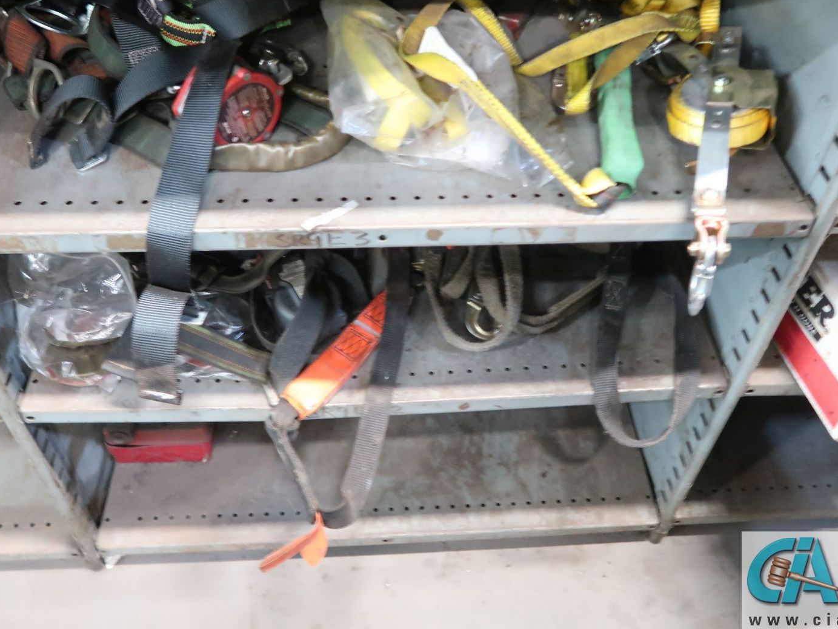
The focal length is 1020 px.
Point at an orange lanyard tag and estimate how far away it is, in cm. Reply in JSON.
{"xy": [337, 360], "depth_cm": 131.2}
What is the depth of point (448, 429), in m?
1.674
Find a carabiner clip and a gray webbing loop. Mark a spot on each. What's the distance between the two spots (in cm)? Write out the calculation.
Carabiner clip: at (706, 259), depth: about 103.7 cm
Gray webbing loop: at (177, 230), depth: about 105.1 cm
Offset across the image: about 54.2 cm
Depth offset = 105.1 - 103.7 = 1.4 cm
Straight-line distance = sqrt(offset across the image^2 + depth offset^2) = sqrt(54.2^2 + 1.4^2) = 54.2 cm
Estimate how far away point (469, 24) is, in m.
1.174
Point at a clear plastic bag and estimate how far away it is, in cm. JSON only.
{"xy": [428, 100], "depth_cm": 110.3}
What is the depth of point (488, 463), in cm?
161.9
